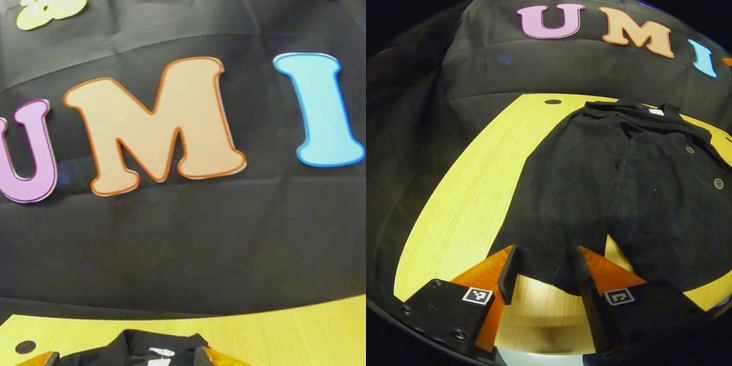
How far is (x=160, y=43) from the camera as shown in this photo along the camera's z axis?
1.903 feet

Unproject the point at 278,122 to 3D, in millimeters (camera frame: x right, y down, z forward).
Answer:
(206, -153, 571)

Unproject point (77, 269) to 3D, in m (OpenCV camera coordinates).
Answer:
(-0.273, 0.251, 0.667)

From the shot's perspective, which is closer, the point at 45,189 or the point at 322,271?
the point at 322,271

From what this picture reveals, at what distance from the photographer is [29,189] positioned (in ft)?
2.188

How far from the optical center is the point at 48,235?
670mm

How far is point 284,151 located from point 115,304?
1.944 ft

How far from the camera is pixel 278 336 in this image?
45.0 cm

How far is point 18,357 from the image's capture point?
393 mm

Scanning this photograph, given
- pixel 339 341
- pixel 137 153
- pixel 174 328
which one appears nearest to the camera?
pixel 339 341

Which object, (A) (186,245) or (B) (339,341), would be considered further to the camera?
(A) (186,245)

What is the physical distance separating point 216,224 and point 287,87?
38.0 cm

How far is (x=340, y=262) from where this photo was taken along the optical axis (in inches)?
22.05

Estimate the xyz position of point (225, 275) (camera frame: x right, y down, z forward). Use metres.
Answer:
(0.104, 0.230, 0.609)

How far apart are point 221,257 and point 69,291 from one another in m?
0.428

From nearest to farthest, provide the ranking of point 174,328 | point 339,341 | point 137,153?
point 339,341
point 174,328
point 137,153

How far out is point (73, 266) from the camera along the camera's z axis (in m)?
0.668

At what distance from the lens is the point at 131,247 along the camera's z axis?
25.20 inches

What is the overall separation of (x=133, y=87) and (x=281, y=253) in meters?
0.519

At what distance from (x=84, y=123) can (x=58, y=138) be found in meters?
0.082

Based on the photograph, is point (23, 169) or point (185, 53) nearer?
point (185, 53)

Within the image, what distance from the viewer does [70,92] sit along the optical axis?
60.9 cm

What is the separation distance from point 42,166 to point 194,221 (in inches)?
15.84
